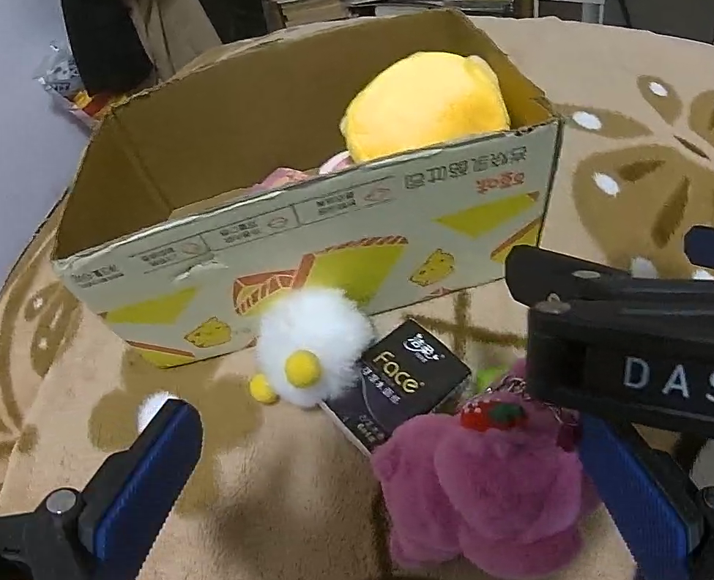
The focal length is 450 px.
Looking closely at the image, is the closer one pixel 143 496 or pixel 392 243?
pixel 143 496

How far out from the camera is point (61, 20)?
0.91m

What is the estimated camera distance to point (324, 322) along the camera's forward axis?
20.5cm

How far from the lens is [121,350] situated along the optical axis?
10.90 inches

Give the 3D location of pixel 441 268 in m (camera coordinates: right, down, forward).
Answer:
(0.045, -0.012, 0.239)

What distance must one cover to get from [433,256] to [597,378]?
15.6 cm

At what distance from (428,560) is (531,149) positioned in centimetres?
19.1

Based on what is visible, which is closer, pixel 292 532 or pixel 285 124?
pixel 292 532

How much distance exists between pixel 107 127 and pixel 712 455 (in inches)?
16.12

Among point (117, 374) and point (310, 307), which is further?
point (117, 374)

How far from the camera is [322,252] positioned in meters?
0.21

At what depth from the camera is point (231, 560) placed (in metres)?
0.19

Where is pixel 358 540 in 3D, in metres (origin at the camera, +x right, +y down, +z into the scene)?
(-0.001, 0.118, 0.189)

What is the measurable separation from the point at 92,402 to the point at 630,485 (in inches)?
11.67

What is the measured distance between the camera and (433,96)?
0.20 m

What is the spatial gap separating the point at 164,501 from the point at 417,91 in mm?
196

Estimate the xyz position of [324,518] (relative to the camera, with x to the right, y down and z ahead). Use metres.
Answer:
(-0.017, 0.110, 0.198)

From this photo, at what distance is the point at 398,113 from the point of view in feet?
0.66

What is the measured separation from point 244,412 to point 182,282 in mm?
82

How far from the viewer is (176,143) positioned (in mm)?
294

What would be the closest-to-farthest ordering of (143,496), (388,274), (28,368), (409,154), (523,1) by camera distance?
(143,496)
(409,154)
(388,274)
(28,368)
(523,1)

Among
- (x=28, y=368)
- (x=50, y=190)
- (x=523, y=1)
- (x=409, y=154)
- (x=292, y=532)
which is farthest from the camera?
(x=50, y=190)

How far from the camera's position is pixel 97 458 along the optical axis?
0.23m
